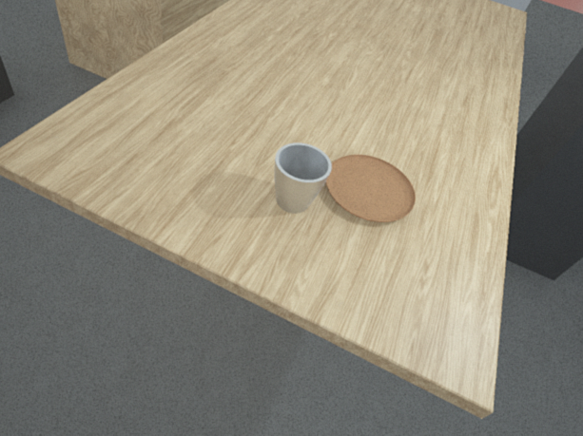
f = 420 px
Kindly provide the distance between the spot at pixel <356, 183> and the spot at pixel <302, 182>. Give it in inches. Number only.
6.9
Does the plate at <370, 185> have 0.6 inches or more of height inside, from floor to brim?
No
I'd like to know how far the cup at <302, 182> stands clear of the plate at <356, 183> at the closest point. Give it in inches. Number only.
1.2
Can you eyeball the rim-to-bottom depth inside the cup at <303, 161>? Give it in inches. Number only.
3.4
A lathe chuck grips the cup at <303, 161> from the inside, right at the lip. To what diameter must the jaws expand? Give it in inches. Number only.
3.0
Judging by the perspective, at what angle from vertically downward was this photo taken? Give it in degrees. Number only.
41
